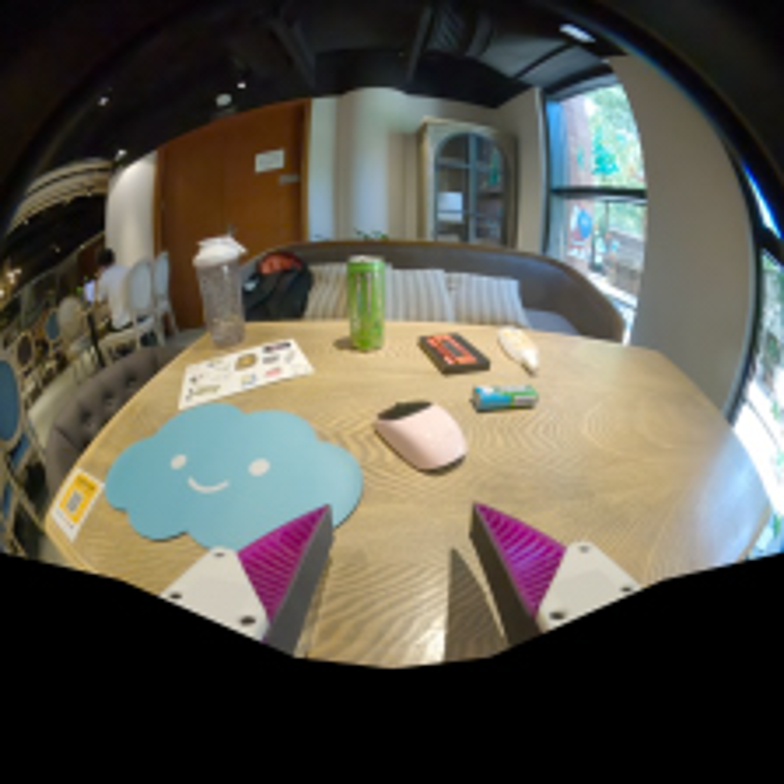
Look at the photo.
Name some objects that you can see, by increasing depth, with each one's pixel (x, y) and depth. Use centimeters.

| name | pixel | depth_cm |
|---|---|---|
| blue cloud-shaped mat | [218, 474] | 26.1 |
| pink computer mouse | [425, 435] | 28.5 |
| green battery | [488, 397] | 35.6 |
| green can | [365, 278] | 44.5 |
| white sticker sheet | [246, 369] | 45.4 |
| clear plastic bottle | [218, 274] | 45.6 |
| striped pillow | [474, 299] | 122.7 |
| striped pillow | [414, 295] | 122.7 |
| black backpack | [281, 285] | 130.0 |
| striped pillow | [327, 299] | 131.3 |
| white chair | [162, 306] | 234.5 |

